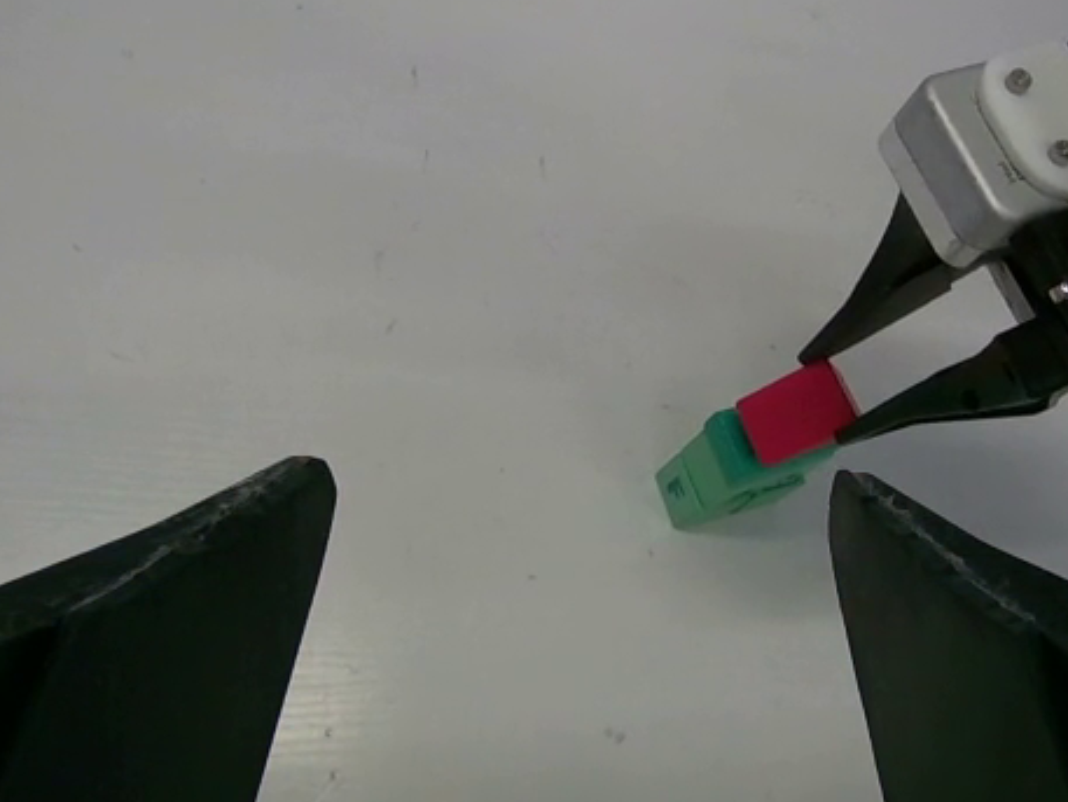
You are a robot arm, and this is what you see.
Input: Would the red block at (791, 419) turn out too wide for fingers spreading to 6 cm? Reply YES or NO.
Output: NO
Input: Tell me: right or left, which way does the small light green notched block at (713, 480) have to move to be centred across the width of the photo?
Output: Left
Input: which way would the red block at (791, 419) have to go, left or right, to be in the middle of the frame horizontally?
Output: Left
